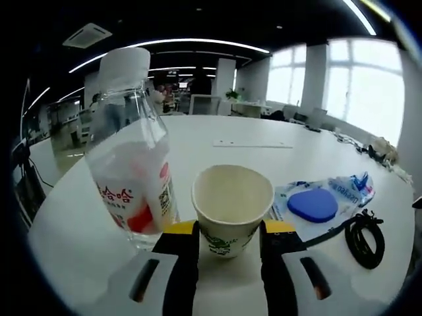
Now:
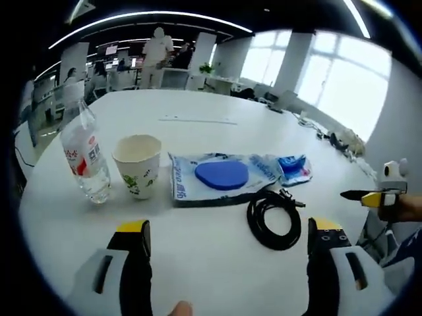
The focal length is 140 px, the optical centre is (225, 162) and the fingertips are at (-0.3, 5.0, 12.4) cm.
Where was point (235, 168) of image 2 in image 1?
[323, 196]
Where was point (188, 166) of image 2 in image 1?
[280, 200]
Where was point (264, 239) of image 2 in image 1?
[366, 260]
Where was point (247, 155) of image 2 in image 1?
[325, 180]
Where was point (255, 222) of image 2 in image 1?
[363, 246]
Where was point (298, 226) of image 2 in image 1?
[382, 243]
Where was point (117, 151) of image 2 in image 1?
[199, 191]
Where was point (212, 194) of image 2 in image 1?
[317, 228]
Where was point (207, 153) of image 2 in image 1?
[290, 182]
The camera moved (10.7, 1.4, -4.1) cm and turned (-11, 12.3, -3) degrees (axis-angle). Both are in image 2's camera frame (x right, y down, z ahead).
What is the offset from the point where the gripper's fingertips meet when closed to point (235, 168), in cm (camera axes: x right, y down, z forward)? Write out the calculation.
Same point in image 1: (323, 196)
Lens distortion: too large to triangulate
Estimated depth ≈ 28.9 cm
Right of the camera = (x − centre x) × depth ÷ focal length = (235 − 225) × 28.9 ÷ 140 = 2.1 cm
Down from the camera = (y − centre y) × depth ÷ focal length = (168 − 162) × 28.9 ÷ 140 = 1.2 cm
Offset = (right, down, depth) − fingertips = (2.1, 1.2, 28.9) − (-0.3, 5.0, 12.4) = (2.4, -3.8, 16.5) cm
Between the fingers? no
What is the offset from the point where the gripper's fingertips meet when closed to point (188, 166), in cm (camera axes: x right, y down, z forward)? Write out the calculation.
Same point in image 1: (280, 200)
Lens distortion: too large to triangulate
Estimated depth ≈ 26.0 cm
Right of the camera = (x − centre x) × depth ÷ focal length = (188 − 225) × 26.0 ÷ 140 = -6.9 cm
Down from the camera = (y − centre y) × depth ÷ focal length = (166 − 162) × 26.0 ÷ 140 = 0.7 cm
Offset = (right, down, depth) − fingertips = (-6.9, 0.7, 26.0) − (-0.3, 5.0, 12.4) = (-6.6, -4.3, 13.6) cm
Between the fingers? no
